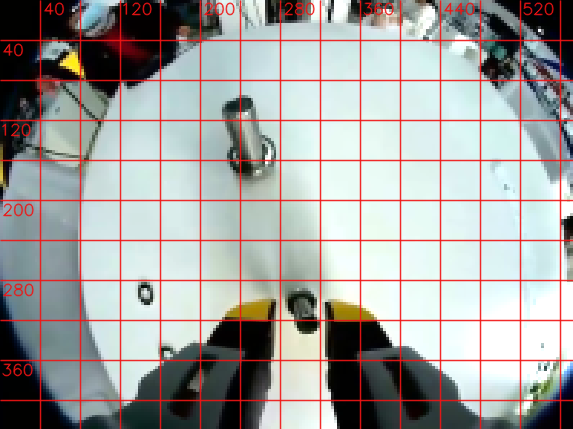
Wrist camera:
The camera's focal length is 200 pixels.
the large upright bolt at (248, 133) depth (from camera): 10.6 cm
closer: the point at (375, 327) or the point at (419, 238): The point at (375, 327)
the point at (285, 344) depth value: 11.6 cm
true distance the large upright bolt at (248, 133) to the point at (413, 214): 14.2 cm
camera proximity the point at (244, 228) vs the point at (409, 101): The point at (244, 228)
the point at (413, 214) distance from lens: 14.2 cm
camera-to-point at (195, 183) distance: 15.5 cm
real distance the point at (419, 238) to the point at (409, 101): 18.2 cm
